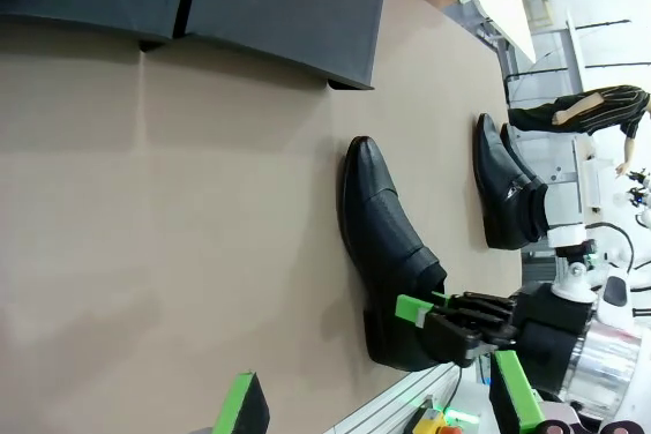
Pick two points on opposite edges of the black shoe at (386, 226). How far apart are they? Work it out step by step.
True span ≈ 26.0 cm
Edge pixels: (366, 138), (420, 368)
Span in the image = √((420 − 366)² + (368 − 138)²) = 236 px
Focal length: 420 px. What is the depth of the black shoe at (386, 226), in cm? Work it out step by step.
Distance from the camera = focal length × true span ÷ span in the image = 420 × 26.0 ÷ 236 = 46.3 cm
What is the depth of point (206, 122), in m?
0.318
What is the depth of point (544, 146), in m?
3.462
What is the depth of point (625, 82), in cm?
301.2
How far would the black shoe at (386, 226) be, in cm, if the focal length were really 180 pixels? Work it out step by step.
Distance from the camera = focal length × true span ÷ span in the image = 180 × 26.0 ÷ 236 = 19.8 cm
